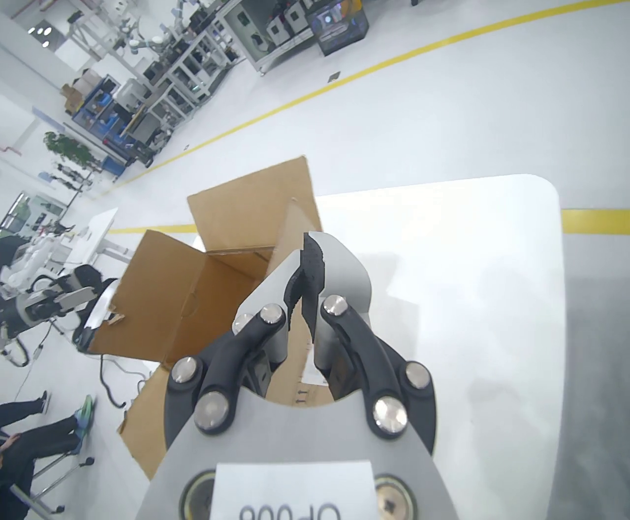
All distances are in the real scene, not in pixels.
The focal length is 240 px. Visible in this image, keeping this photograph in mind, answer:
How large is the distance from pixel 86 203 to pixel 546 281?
648.8cm

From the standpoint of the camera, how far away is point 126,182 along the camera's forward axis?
4.378 meters

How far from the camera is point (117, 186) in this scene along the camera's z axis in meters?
4.552

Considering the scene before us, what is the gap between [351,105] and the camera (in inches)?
70.21

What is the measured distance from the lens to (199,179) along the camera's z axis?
8.804 feet

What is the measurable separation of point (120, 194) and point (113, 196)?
327 mm

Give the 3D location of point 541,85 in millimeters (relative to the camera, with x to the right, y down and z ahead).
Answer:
(1174, -826, 1042)

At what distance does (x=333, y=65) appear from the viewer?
2204 millimetres

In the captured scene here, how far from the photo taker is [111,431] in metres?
1.596

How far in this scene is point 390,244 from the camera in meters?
0.446

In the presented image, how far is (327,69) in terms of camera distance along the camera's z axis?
223.3 cm

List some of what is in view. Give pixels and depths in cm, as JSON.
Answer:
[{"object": "box", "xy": [197, 296], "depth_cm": 48.7}]

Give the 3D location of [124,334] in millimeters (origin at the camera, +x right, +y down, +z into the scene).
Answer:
(-313, 143, 391)

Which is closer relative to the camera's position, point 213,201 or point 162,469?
point 162,469

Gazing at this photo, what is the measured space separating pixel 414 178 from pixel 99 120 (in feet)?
17.082

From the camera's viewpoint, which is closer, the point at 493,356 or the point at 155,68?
the point at 493,356

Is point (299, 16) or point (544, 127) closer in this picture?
point (544, 127)

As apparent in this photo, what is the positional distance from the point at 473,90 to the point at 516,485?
1.711m
